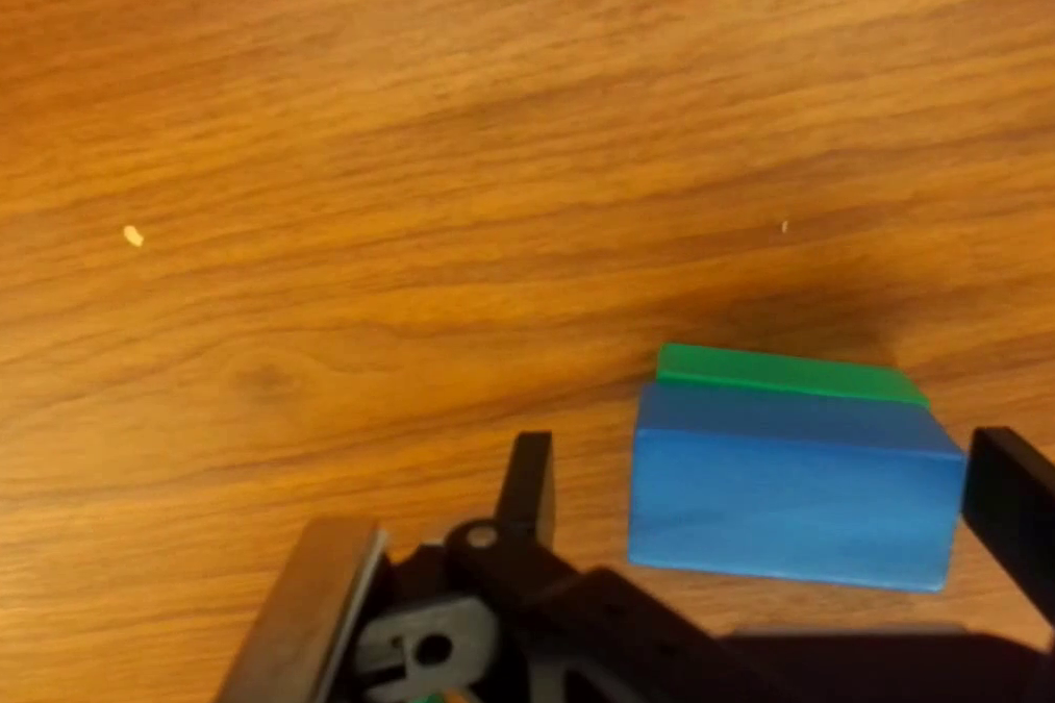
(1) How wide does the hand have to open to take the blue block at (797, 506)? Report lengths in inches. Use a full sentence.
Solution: Side to side, the width of the blue block at (797, 506) is about 1.6 in.
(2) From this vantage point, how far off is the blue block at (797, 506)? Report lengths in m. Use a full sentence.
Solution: In camera coordinates, the blue block at (797, 506) has a depth of 0.153 m.
